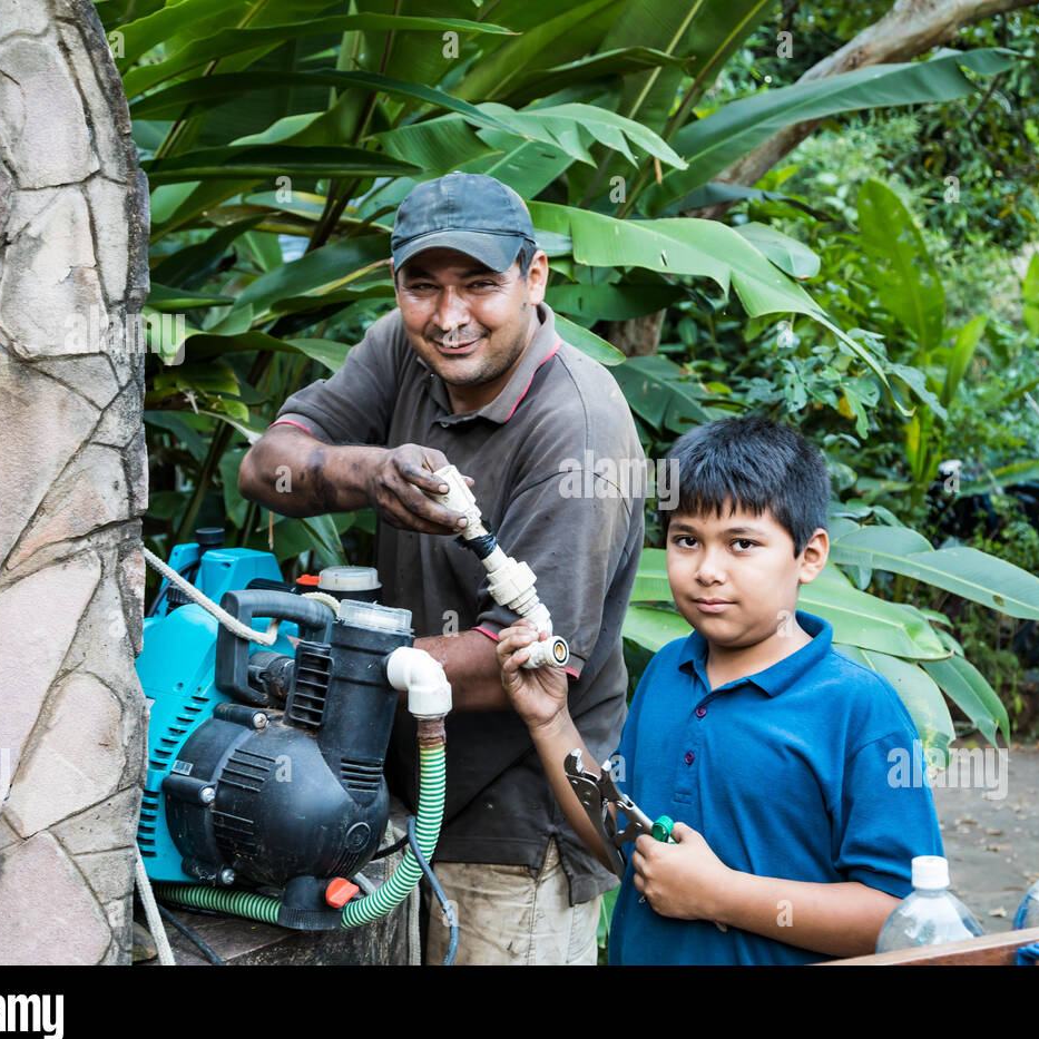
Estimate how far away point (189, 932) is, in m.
2.014
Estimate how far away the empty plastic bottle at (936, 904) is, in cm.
135.8
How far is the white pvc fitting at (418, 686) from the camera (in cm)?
181.8
